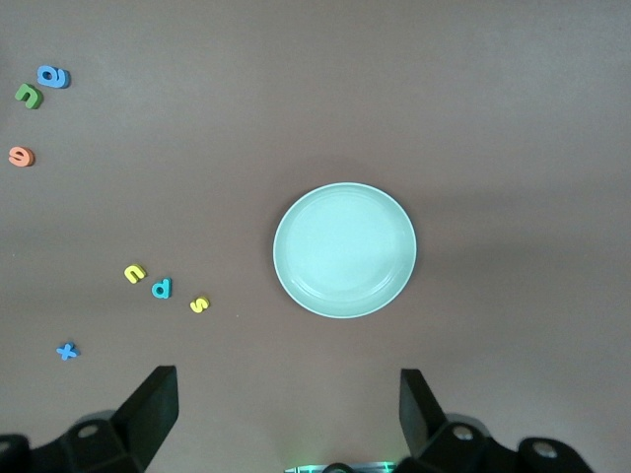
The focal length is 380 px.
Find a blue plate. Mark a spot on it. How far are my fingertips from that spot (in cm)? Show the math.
Where the fingertips would meet: at (292, 376), depth ≈ 16.4 cm
Blue plate: at (345, 241), depth ≈ 54.8 cm
Ahead = object depth - fingertip depth = 54.8 - 16.4 = 38.4 cm
Right of the fingertips ≈ 5.0 cm
Down from the fingertips ≈ -5.4 cm
Straight-line distance = √(ahead² + right² + down²) = √(38.4² + 5.0² + (-5.4)²) = 39.1 cm
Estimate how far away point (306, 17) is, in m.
0.47
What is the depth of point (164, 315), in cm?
58.0
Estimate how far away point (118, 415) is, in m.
0.12
